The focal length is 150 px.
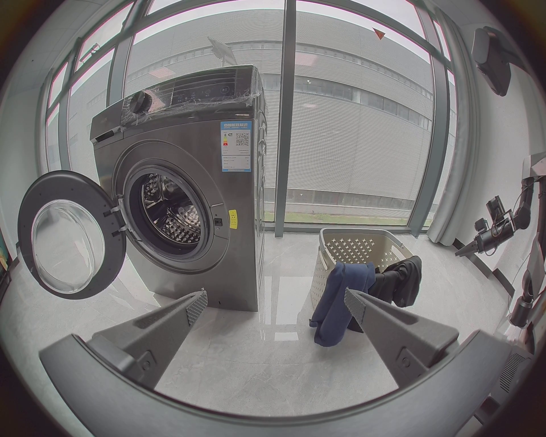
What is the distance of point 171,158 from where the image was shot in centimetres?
30.8

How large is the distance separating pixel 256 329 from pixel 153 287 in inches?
21.28

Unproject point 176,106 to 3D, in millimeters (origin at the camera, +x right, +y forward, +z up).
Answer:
(-210, 240, 244)

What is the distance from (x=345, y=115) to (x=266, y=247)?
1.142 m

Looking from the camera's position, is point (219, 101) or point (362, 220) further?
point (362, 220)

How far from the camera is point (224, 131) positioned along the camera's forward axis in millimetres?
278

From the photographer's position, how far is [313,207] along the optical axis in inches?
48.54

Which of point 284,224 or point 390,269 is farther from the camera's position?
point 284,224

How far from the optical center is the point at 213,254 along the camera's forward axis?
0.442 m

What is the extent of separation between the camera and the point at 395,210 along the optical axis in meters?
1.251

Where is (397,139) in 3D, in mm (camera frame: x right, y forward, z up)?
(1068, 938, 679)

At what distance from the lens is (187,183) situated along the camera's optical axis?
1.118ft

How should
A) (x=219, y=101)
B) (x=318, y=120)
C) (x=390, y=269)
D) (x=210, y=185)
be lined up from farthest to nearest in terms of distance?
1. (x=318, y=120)
2. (x=390, y=269)
3. (x=210, y=185)
4. (x=219, y=101)

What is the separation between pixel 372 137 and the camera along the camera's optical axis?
0.952 meters

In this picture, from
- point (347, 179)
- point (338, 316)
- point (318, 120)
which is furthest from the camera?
point (347, 179)

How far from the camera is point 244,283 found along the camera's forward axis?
0.493 m

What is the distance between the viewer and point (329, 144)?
0.996 meters

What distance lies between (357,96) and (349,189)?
2.456 feet

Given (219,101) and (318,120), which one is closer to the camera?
(219,101)

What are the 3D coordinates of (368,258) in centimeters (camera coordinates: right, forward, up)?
(50.2, 67.5, -21.2)

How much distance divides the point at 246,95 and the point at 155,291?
904 mm

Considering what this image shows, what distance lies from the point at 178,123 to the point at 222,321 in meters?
0.726

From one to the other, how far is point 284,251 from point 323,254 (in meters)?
0.524
